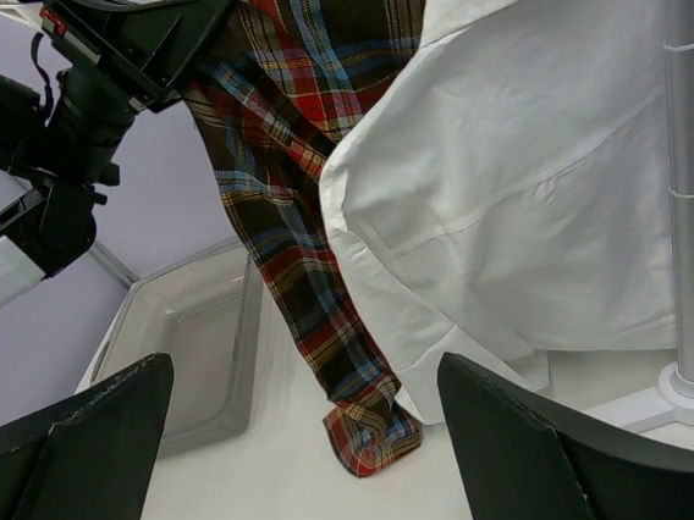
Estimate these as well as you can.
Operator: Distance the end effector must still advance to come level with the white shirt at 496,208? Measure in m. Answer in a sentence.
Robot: Measured along the approach axis, the fingertips are short of the white shirt at 496,208 by 0.186 m.
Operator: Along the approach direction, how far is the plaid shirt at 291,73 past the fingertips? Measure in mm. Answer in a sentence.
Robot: Moving straight along its axis, the tool tip reaches the level of the plaid shirt at 291,73 after 274 mm.
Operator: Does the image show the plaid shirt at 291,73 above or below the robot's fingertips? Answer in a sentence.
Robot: The plaid shirt at 291,73 appears above the robot's fingertips in the image.
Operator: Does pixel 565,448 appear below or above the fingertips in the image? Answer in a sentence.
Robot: Pixel 565,448 appears below the fingertips in the image.
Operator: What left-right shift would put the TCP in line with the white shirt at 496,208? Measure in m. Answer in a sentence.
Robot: Compared with the fingertips, the white shirt at 496,208 sits off to the side by 0.137 m right.
